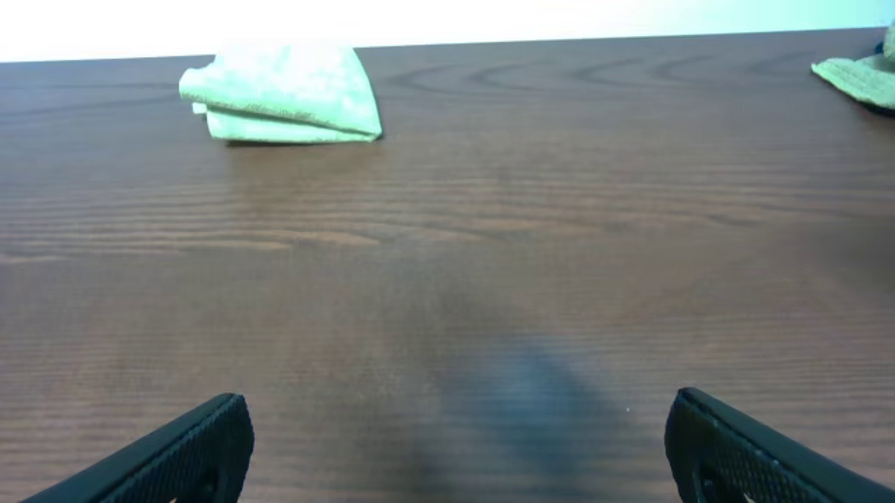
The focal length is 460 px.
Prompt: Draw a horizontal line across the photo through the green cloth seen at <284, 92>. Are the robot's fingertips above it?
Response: no

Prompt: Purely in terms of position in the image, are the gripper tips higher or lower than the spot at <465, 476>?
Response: higher

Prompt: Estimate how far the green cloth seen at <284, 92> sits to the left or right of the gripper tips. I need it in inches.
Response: left by 5.5 in

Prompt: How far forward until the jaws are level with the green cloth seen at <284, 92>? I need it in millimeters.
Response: 327 mm

